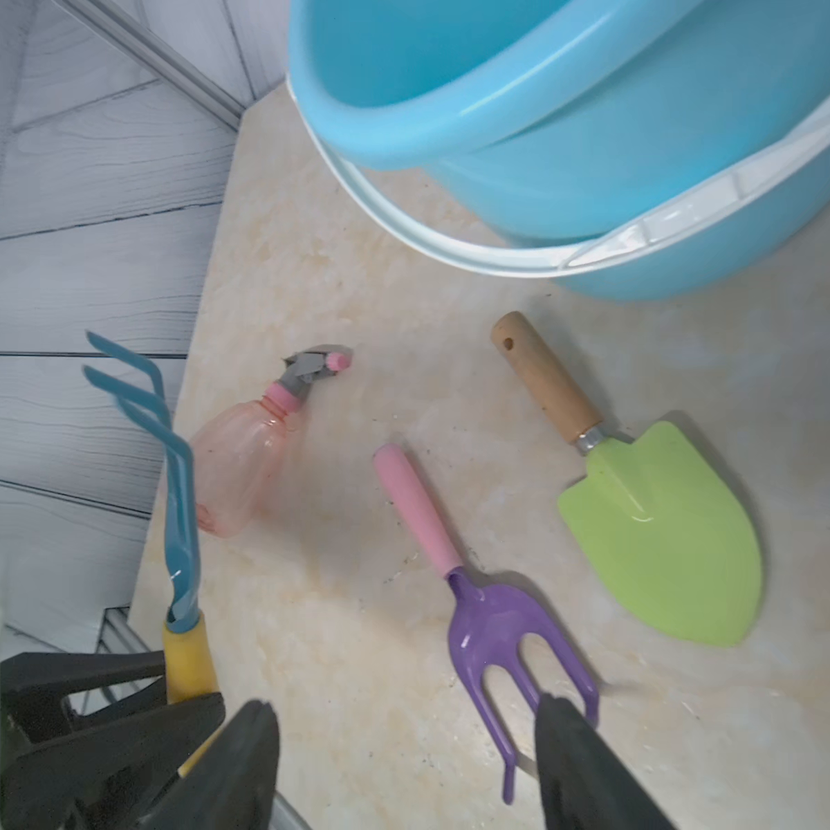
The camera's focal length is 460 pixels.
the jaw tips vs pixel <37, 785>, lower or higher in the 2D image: Higher.
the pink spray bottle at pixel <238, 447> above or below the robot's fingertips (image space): Above.
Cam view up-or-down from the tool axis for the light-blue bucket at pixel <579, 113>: Up.
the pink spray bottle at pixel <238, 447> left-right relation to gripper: Left.
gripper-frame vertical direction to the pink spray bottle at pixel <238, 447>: Down.
